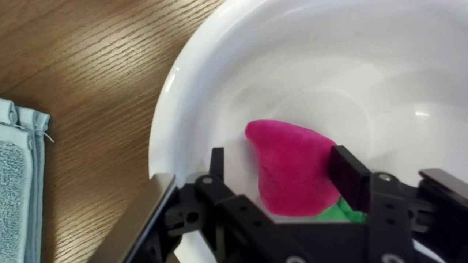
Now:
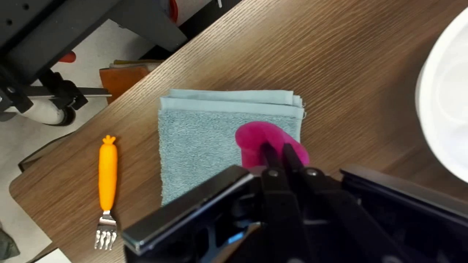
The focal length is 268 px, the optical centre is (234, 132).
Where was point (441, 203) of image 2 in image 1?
on the gripper
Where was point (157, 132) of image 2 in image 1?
out of view
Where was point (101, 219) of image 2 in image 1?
out of view
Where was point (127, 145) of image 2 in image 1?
out of view
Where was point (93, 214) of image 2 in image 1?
out of view
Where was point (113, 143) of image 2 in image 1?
out of view
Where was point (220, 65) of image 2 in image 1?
out of view
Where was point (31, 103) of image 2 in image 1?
out of view
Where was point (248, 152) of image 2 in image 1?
moved
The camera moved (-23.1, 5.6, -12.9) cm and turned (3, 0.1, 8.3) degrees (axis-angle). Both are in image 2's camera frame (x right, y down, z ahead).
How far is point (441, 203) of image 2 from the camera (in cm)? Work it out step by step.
In image 1: it moves with the camera, so can't triangulate
Depth by eye ~ 10.2 cm
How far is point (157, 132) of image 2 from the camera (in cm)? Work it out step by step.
In image 1: out of view, so can't triangulate
Depth by eye ~ 34.8 cm
